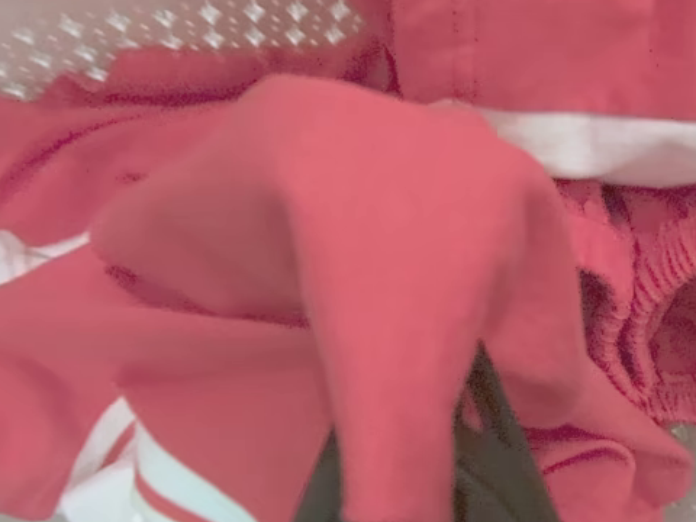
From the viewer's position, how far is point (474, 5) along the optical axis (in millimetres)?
144

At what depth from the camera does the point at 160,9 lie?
0.190 meters

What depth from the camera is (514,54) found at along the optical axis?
0.484 ft

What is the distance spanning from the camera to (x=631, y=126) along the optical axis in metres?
0.148
